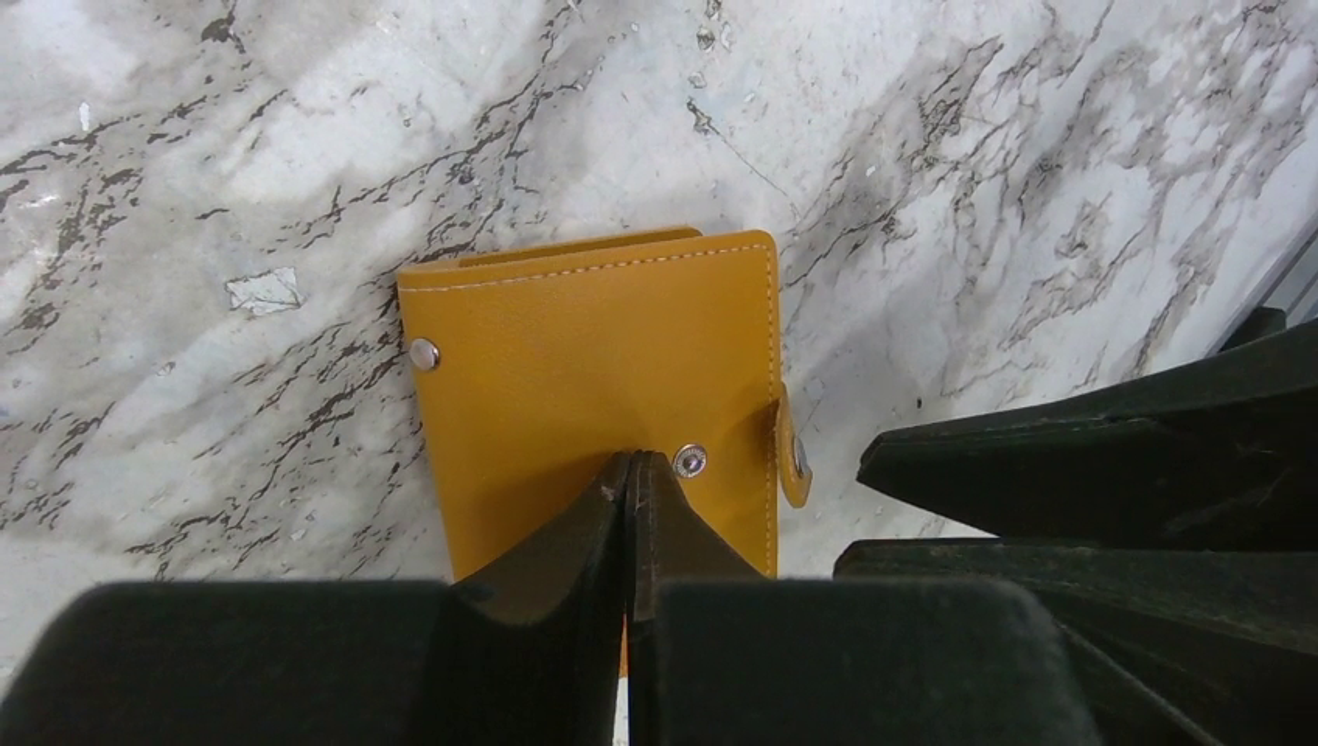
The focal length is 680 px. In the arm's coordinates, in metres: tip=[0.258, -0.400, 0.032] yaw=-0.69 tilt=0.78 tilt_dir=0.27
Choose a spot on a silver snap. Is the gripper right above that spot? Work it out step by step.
Silver snap: at (693, 451)
Where the gripper would land: (595, 439)
Error right in the image ~ 0.014 m
Error up in the image ~ 0.001 m
Image right, in the arm's axes = (cos(yaw), sin(yaw)) = (cos(-0.69), sin(-0.69)) = (0.771, -0.637)
Image up, in the arm's axes = (-sin(yaw), cos(yaw)) = (0.637, 0.771)
Move = error right * image right + error up * image up = 0.014 * (0.771, -0.637) + 0.001 * (0.637, 0.771) = (0.011, -0.008) m
Goal = tip + move = (0.258, -0.400) + (0.011, -0.008) = (0.269, -0.408) m
Length of the move = sqrt(0.011**2 + (-0.008)**2) = 0.014 m
Lined up (within 0.02 m)? 0.014 < 0.02, so yes
